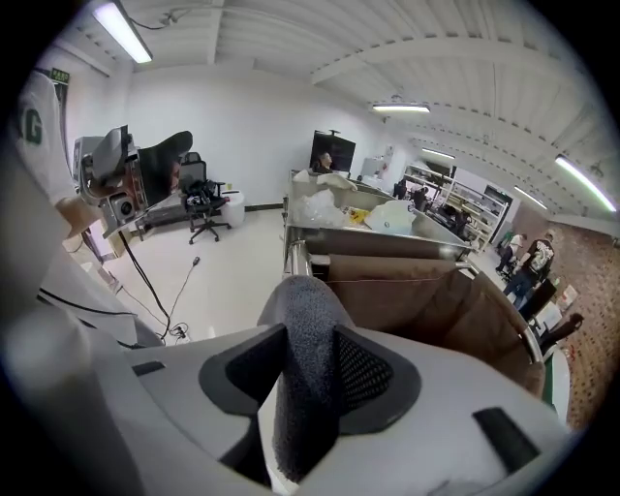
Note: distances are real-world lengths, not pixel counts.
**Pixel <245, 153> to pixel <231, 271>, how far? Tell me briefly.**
Somewhere around 2.1 m.

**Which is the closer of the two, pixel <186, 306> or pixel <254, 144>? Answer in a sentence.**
It's pixel <186, 306>.

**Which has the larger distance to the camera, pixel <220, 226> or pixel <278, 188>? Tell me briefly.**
Probably pixel <278, 188>.

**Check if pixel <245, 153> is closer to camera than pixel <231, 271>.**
no

